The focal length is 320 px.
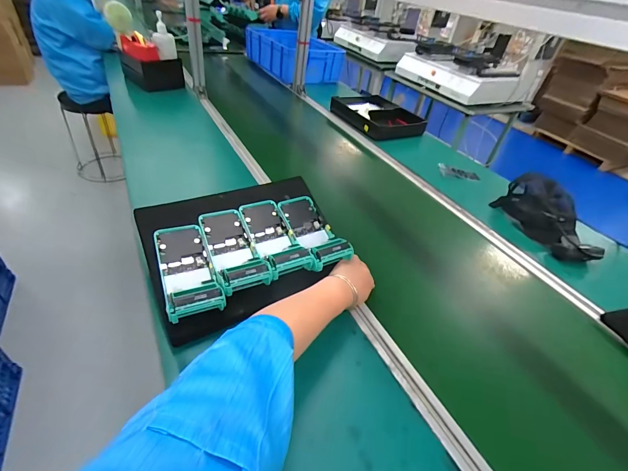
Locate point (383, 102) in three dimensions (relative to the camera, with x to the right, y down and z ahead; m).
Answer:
(0.295, -0.563, 1.341)

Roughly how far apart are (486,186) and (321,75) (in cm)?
102.3

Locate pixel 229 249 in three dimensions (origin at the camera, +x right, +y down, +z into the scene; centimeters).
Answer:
(-14.6, 2.4, 54.9)

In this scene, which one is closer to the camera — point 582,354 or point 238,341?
point 238,341

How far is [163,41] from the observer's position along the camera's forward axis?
3.950 feet

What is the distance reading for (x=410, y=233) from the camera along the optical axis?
80.5 centimetres

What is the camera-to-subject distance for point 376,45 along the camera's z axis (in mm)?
2115

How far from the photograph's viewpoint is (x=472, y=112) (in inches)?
65.06

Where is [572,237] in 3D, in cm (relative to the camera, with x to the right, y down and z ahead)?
(61.3, 0.5, 75.1)

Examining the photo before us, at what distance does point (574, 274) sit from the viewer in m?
0.712

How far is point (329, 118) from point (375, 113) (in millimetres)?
176

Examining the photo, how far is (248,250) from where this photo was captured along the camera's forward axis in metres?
0.555

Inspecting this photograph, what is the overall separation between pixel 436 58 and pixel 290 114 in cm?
103.2

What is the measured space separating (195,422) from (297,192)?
0.509 metres

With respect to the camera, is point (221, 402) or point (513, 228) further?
point (513, 228)

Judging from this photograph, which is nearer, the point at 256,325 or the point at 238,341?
the point at 238,341

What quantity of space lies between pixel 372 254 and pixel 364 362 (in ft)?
1.036

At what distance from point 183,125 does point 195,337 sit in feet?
3.243

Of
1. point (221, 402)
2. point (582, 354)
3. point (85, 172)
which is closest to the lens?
point (221, 402)

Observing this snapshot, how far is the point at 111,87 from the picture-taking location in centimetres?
130.4

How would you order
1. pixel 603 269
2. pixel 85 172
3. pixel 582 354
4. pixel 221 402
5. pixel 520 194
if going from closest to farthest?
pixel 221 402 → pixel 582 354 → pixel 603 269 → pixel 520 194 → pixel 85 172

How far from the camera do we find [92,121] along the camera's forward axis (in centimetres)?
202.2

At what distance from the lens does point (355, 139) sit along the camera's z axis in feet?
3.685
